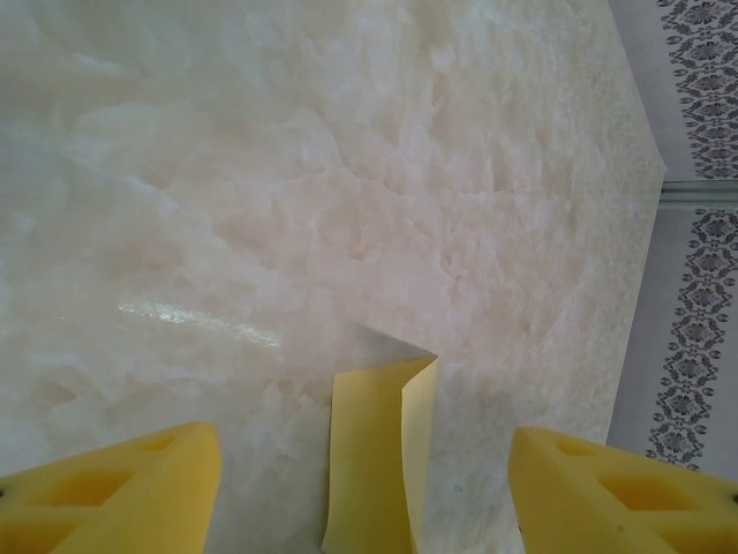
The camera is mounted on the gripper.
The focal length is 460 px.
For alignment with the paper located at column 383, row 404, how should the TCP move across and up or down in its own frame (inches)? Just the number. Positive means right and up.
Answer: [0.4, -4.0]
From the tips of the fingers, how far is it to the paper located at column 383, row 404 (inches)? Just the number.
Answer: 6.5
